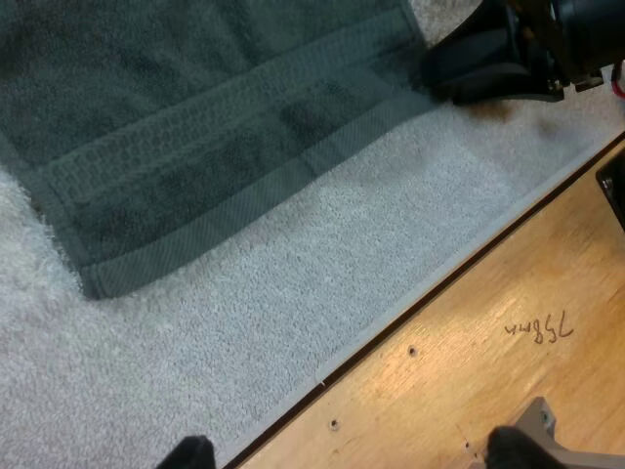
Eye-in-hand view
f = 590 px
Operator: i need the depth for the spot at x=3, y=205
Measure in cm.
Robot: 26 centimeters.
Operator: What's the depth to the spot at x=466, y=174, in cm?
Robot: 40 centimeters.
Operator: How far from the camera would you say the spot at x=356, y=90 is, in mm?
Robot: 366 millimeters.
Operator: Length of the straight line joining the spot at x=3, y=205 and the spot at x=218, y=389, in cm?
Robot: 13 centimeters.
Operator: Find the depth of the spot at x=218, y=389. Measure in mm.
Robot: 295 millimeters.
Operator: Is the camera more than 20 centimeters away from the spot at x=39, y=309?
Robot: Yes.
